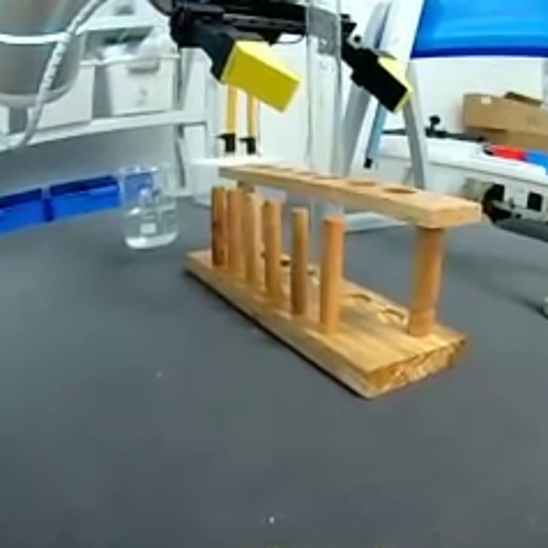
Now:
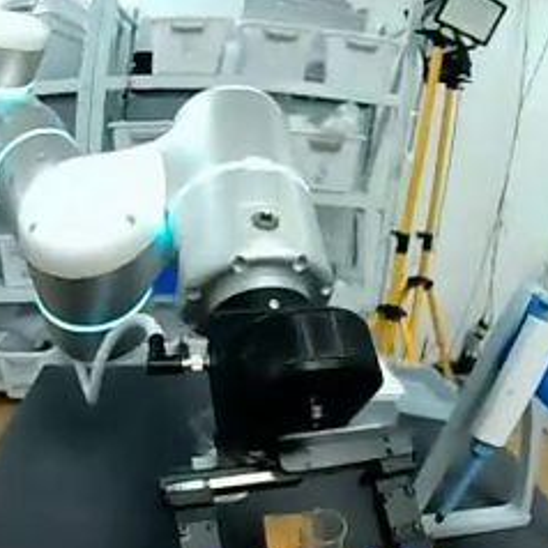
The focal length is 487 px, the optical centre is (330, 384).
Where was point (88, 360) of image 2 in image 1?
[33, 91]
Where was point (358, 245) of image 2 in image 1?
[183, 168]
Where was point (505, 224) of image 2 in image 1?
[319, 125]
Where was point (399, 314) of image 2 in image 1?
hidden
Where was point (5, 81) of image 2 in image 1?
out of view
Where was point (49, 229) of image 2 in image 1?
out of view
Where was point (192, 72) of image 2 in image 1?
hidden
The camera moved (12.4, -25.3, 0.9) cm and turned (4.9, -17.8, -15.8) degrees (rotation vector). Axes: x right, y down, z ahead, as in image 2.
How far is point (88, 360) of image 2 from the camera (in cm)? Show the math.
Match in image 1: (33, 91)
Lens distortion: too large to triangulate
Depth by eye ≈ 37.0 cm
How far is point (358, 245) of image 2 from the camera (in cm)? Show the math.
Match in image 1: (183, 168)
Lens distortion: too large to triangulate
Depth by eye ≈ 228.6 cm
